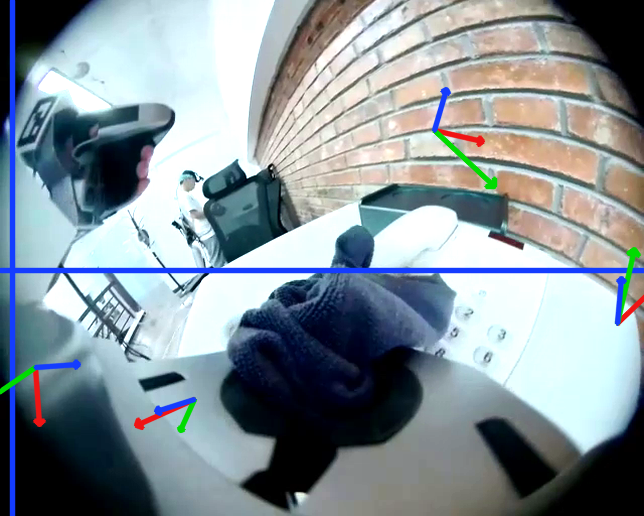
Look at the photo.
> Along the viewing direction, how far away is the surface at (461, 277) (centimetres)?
10.6
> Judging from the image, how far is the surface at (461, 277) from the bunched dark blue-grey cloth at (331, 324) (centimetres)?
12.2
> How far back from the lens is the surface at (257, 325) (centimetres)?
6.9
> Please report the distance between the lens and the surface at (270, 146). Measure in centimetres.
112.9
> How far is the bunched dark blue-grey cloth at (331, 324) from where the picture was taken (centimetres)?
7.0
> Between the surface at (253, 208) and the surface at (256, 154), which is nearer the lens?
surface at (253, 208)
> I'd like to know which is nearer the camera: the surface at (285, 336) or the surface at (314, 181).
surface at (285, 336)
